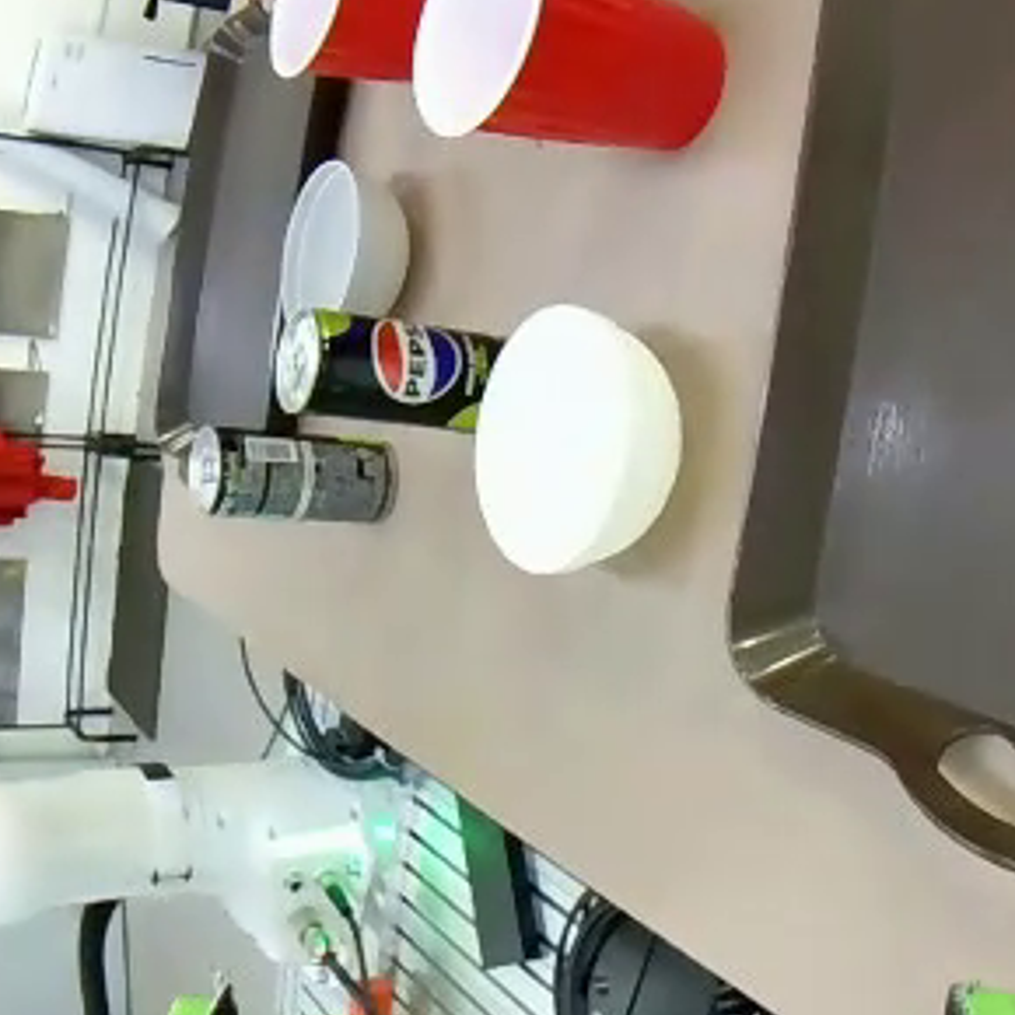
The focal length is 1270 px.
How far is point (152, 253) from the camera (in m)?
4.06
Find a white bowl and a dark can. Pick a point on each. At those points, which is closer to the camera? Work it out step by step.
White bowl: pixel (579, 439), depth ≈ 50.5 cm
Dark can: pixel (337, 365), depth ≈ 57.4 cm
Depths: 50.5 < 57.4
Closer: white bowl
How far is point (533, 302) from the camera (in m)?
0.62
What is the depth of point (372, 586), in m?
0.77
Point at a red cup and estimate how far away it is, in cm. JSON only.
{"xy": [547, 43], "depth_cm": 43.9}
